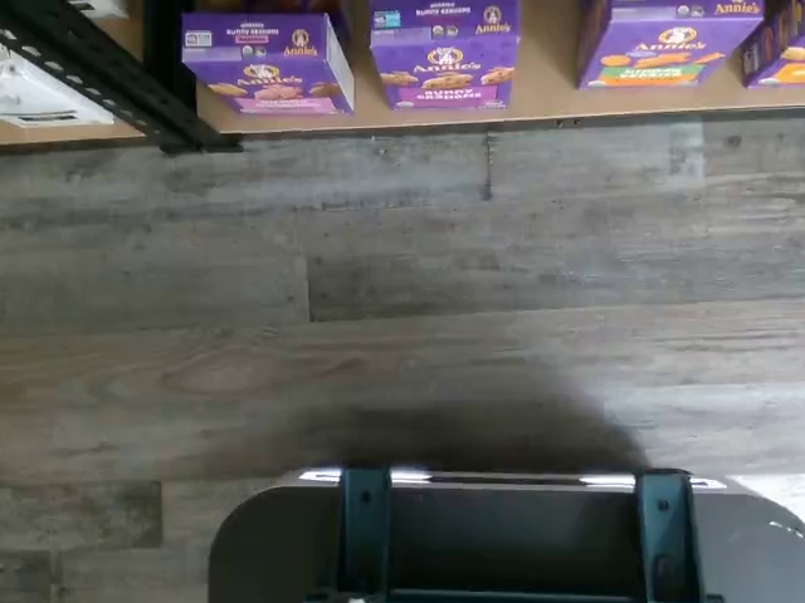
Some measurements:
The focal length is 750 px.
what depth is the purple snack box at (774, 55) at 0.798m
